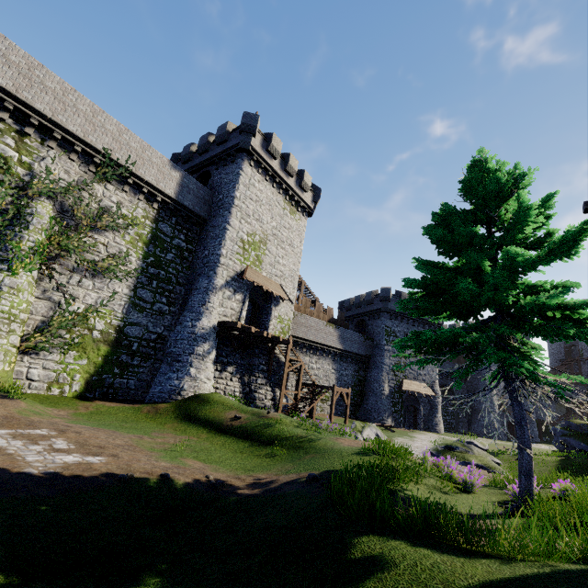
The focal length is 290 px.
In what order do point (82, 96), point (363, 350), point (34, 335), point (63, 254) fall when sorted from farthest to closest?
point (363, 350) > point (82, 96) > point (63, 254) > point (34, 335)

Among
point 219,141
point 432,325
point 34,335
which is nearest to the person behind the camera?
point 34,335

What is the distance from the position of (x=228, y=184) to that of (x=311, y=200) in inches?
410

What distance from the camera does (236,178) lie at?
23.2 metres

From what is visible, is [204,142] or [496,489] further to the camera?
[204,142]

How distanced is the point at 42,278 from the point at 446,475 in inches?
791

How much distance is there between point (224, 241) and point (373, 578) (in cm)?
2054

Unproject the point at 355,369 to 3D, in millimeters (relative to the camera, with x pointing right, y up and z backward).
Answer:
(7637, -9475, -36750)

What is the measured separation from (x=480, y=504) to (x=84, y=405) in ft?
57.2

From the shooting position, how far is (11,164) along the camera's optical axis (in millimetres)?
14430

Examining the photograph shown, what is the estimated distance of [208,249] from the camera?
22109 millimetres

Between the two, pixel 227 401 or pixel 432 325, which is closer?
pixel 227 401

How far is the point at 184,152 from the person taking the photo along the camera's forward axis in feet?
92.7

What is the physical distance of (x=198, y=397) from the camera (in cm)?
1752

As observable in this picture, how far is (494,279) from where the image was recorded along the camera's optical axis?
686 cm

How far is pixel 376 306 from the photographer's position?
131 feet

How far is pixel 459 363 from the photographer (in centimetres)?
4612

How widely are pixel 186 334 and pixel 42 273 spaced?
8.08m

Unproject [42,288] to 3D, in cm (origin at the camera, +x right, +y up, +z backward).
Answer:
(-1307, 31, -1529)

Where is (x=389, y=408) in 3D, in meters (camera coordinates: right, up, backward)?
(11.41, -13.73, -35.28)

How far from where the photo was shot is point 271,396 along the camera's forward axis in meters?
23.7

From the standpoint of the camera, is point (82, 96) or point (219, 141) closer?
point (82, 96)

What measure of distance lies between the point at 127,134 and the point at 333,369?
2899 cm
